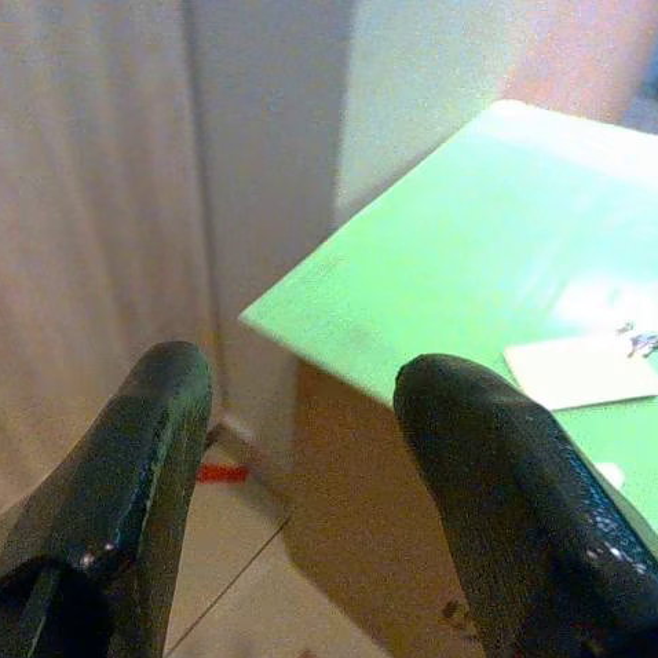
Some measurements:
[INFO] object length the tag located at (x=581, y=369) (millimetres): 88
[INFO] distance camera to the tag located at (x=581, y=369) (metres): 0.353
